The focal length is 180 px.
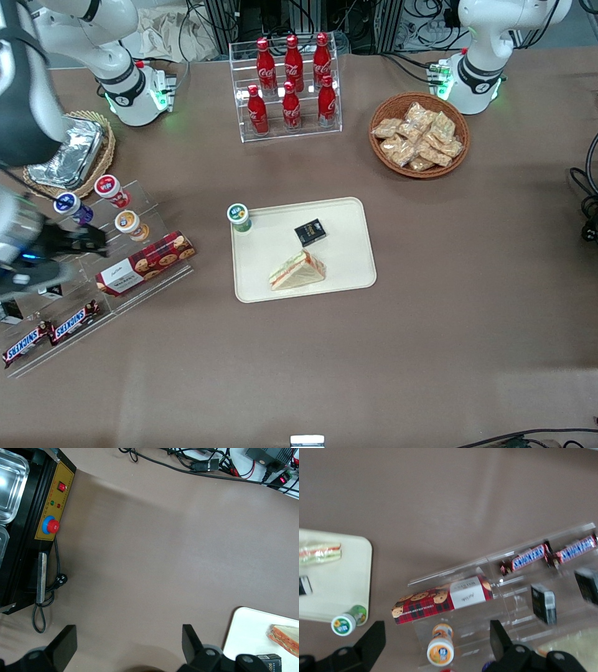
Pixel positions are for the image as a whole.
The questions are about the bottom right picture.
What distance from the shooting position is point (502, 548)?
500mm

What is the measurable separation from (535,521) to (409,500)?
0.35 metres

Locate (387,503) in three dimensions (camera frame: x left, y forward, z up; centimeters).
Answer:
(17.8, 50.1, 15.8)

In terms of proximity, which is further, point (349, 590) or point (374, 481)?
point (349, 590)

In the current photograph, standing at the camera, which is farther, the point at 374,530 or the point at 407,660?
the point at 407,660

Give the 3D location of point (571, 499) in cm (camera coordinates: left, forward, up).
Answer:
(-32.4, 47.8, 16.4)

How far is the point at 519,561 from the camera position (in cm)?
46.2

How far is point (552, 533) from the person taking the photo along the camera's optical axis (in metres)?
0.49

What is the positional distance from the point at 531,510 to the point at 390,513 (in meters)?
0.39

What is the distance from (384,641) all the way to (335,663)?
0.173 ft

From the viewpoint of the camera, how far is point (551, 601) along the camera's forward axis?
14.90 inches

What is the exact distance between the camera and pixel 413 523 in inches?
19.84

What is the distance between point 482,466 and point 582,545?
1.099 ft

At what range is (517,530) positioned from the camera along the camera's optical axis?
1.618 ft

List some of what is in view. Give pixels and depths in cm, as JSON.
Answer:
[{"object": "tray", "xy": [341, 588], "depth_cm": 52.9}, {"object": "orange-lidded cup", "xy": [440, 650], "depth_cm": 36.7}, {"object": "sandwich", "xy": [320, 553], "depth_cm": 51.0}]

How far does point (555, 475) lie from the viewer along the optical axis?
1.553 ft

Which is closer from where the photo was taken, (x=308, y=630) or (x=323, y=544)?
(x=323, y=544)

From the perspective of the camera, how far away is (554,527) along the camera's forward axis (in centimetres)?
48.8
